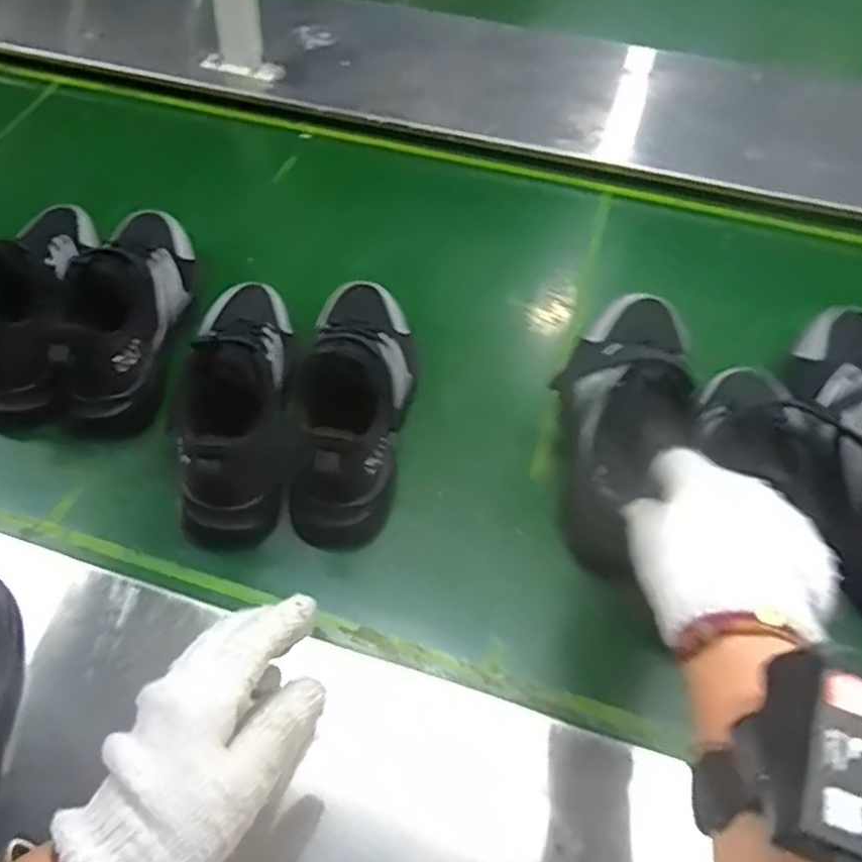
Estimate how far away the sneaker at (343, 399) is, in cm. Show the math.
Opposite edges: (363, 282), (344, 550)
Actual size across the line of sight ≈ 20.3 cm
Size in pixels = sqrt((363 - 344)^2 + (550 - 282)^2) = 269 px
Focal length ≈ 730 px
Distance from the camera = focal length * actual size / size in pixels = 730 * 20.3 / 269 = 55.1 cm
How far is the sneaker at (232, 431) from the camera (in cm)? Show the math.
Opposite edges: (236, 285), (227, 550)
Actual size across the line of sight ≈ 20.2 cm
Size in pixels = sqrt((236 - 227)^2 + (550 - 285)^2) = 265 px
Distance from the camera = focal length * actual size / size in pixels = 730 * 20.2 / 265 = 55.6 cm
